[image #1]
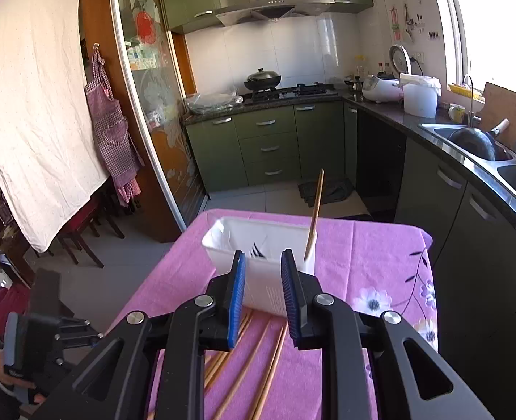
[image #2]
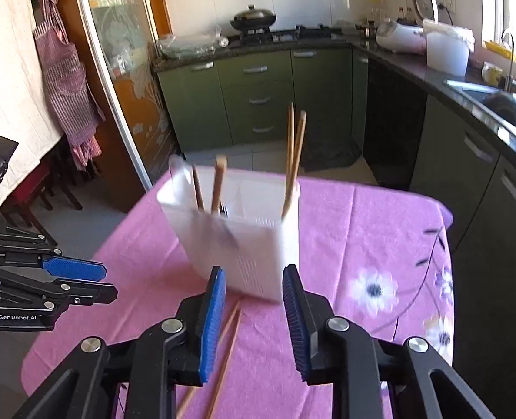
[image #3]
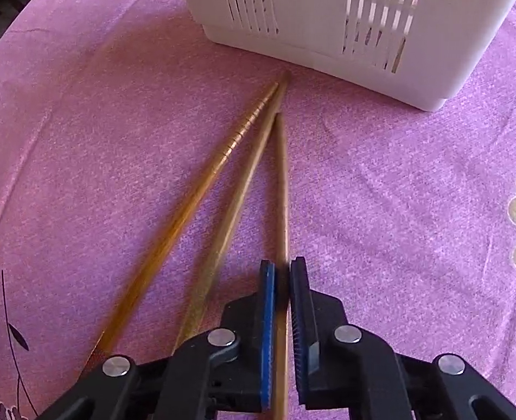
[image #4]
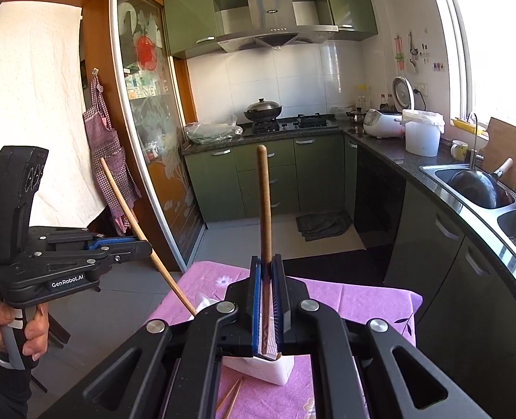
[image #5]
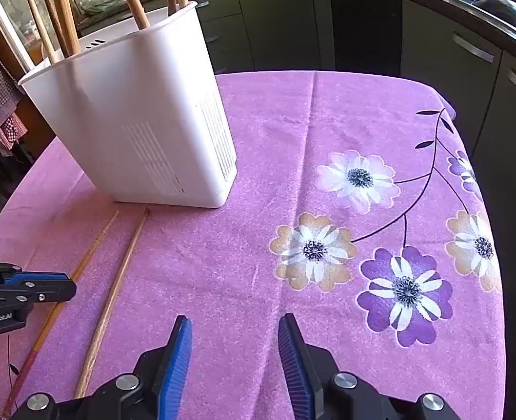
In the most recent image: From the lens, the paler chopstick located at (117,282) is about 0.22 m away.
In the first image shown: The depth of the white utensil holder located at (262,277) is 0.27 m.
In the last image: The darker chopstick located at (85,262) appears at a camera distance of 0.24 m.
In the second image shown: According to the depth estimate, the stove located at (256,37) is 1.60 m from the camera.
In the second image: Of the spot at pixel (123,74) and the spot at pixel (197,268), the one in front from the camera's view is the spot at pixel (197,268).
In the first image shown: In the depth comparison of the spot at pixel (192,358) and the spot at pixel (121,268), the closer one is the spot at pixel (192,358).
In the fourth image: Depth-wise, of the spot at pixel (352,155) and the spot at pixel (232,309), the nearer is the spot at pixel (232,309).
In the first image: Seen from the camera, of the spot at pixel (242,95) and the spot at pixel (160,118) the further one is the spot at pixel (242,95).
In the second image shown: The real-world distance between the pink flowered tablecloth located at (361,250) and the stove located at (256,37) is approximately 1.76 m.
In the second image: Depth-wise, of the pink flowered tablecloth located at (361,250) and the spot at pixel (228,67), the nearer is the pink flowered tablecloth located at (361,250).
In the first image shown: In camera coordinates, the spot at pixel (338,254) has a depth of 0.43 m.
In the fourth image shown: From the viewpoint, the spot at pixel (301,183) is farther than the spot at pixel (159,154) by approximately 0.43 m.
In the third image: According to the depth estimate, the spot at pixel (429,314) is 0.12 m from the camera.
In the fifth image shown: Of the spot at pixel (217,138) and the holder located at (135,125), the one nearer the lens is the holder located at (135,125).
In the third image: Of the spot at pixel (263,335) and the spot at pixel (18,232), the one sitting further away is the spot at pixel (18,232).
